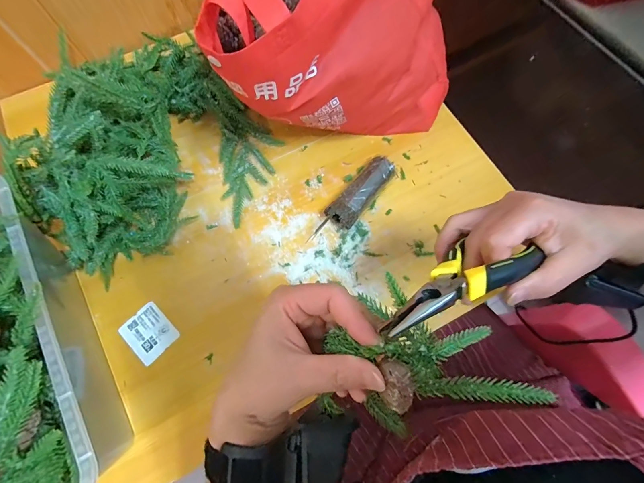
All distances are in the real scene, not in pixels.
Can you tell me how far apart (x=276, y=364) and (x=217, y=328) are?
210mm

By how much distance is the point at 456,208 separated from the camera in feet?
1.38

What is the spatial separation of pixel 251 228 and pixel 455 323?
0.30m

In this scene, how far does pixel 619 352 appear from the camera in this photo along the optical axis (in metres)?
0.38

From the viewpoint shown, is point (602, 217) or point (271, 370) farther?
point (602, 217)

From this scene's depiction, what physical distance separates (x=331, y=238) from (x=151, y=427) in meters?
0.29

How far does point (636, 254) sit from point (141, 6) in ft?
2.21

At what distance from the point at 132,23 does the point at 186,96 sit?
6.93 inches

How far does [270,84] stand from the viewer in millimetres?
294

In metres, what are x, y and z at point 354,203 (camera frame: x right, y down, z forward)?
(0.040, -0.047, 0.392)

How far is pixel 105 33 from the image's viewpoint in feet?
1.60

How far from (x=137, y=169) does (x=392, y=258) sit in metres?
0.30

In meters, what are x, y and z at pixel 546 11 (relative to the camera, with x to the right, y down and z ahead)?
(0.351, -0.361, 0.498)

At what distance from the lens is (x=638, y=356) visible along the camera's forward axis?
368 millimetres

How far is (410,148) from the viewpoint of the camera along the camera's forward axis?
454 mm

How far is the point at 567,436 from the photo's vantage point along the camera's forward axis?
0.20 m

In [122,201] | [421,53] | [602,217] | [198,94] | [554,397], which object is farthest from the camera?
[198,94]

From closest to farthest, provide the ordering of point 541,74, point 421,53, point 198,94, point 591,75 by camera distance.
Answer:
1. point 421,53
2. point 198,94
3. point 591,75
4. point 541,74

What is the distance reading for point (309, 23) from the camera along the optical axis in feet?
0.85

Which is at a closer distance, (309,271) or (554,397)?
(554,397)

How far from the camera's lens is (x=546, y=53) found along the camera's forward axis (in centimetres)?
54.0

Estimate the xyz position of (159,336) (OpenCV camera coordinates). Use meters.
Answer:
(-0.190, 0.111, 0.371)

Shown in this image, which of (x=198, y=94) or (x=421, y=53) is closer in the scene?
(x=421, y=53)
